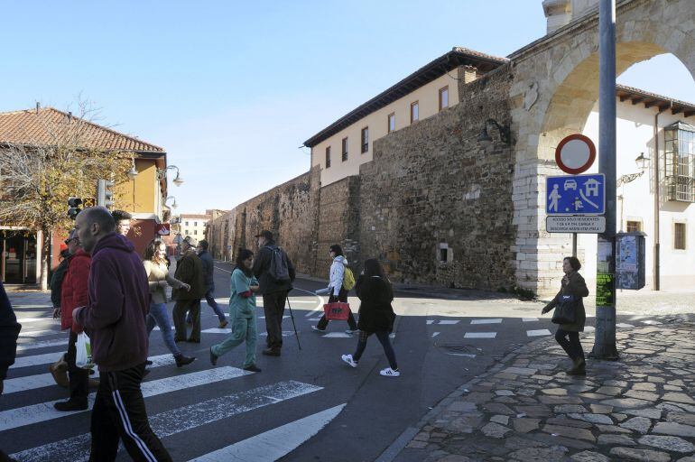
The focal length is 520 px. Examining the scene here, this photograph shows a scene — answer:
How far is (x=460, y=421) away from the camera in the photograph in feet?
14.1

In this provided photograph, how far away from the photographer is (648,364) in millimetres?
6309

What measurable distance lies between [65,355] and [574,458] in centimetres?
453

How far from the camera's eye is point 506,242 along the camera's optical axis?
15.6m

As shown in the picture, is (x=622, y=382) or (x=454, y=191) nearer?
(x=622, y=382)

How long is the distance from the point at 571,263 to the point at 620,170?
1412cm

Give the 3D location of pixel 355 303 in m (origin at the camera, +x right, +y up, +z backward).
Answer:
(0.21, -1.95, -13.81)

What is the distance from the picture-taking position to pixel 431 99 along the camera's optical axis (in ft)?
67.9

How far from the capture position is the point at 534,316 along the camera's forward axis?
11.1 m

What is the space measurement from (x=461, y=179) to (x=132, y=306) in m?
16.0

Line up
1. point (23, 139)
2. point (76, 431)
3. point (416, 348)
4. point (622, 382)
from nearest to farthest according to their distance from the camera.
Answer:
point (76, 431)
point (622, 382)
point (416, 348)
point (23, 139)

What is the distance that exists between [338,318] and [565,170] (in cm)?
401

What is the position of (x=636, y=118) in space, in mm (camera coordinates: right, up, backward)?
(10472, 4068, -18656)

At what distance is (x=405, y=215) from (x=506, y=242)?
6642 millimetres

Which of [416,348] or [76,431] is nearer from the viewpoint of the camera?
[76,431]

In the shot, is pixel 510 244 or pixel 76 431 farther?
pixel 510 244

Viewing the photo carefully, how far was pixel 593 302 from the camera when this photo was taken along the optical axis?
13859 mm

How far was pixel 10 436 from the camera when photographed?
12.8 feet

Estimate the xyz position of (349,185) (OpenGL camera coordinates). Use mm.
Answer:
(115, 2315, -26172)

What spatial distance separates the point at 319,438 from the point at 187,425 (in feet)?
3.68

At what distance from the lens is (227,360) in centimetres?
670

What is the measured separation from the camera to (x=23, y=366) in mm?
6172

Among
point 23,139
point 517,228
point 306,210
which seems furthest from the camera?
point 306,210
